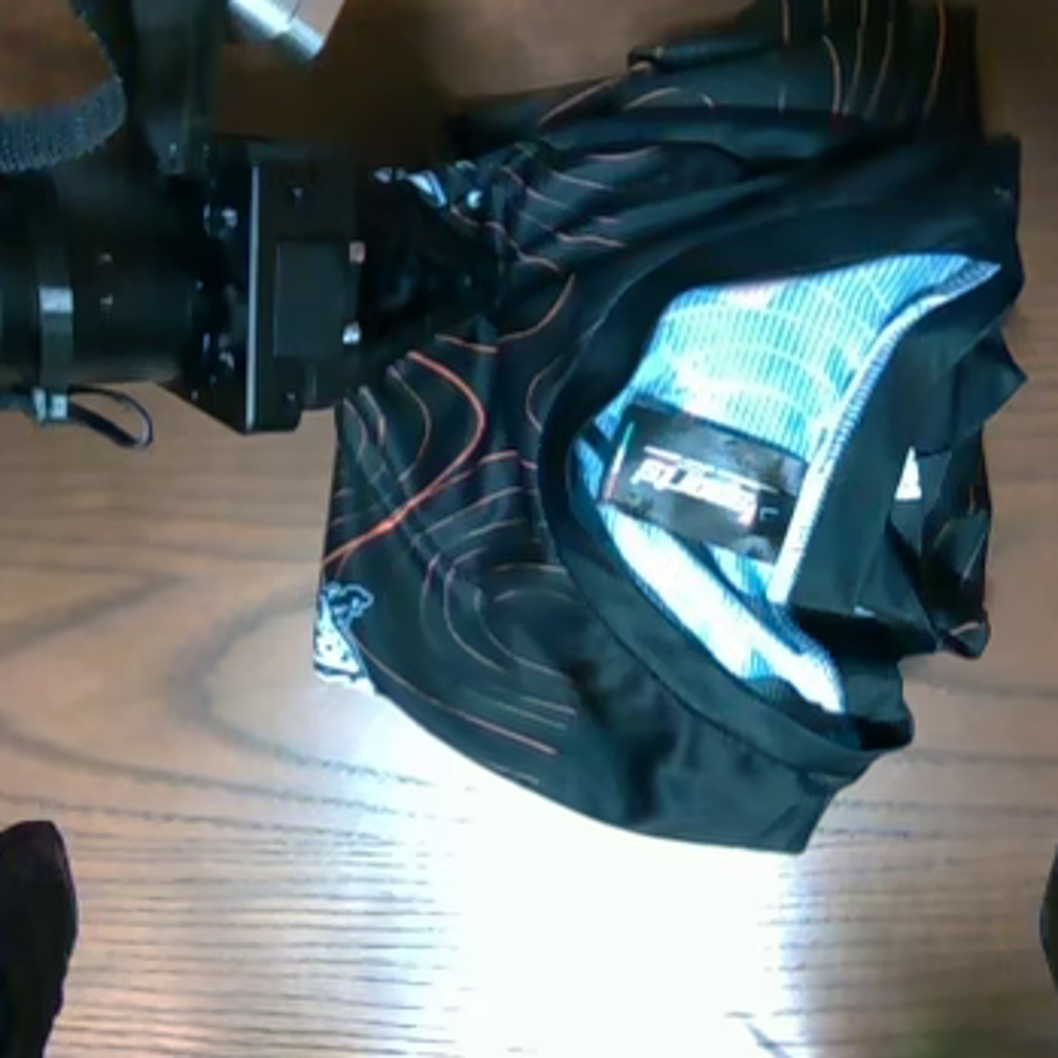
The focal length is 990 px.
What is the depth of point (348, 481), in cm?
31.3
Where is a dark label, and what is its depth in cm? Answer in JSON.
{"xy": [700, 481], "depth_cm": 28.5}
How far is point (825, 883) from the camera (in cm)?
32.8
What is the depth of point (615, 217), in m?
0.291
